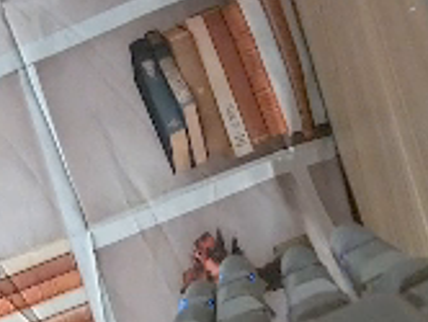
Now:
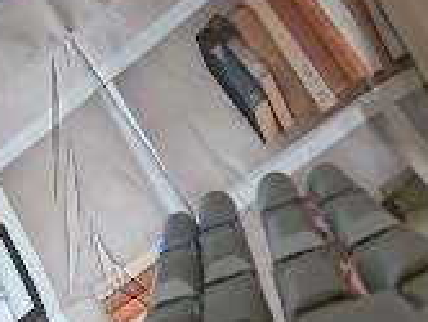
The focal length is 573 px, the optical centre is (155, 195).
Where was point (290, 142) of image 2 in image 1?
[198, 179]
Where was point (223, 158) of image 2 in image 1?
[129, 176]
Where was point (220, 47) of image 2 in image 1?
[151, 63]
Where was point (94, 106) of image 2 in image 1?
[8, 86]
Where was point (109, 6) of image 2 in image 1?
out of view
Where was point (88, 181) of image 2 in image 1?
out of view
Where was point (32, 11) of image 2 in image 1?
out of view
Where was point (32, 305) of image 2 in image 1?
out of view
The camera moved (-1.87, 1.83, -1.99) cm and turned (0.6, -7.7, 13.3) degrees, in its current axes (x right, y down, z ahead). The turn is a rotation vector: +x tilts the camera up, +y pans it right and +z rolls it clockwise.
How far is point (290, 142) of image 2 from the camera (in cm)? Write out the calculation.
Match in image 1: (198, 179)
Lens distortion: small, but non-square pixels can throw off triangulation
Depth by eye ≈ 49.4 cm
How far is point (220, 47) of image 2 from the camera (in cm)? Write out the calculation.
Match in image 1: (151, 63)
Lens distortion: small, but non-square pixels can throw off triangulation
Depth by eye ≈ 52.4 cm
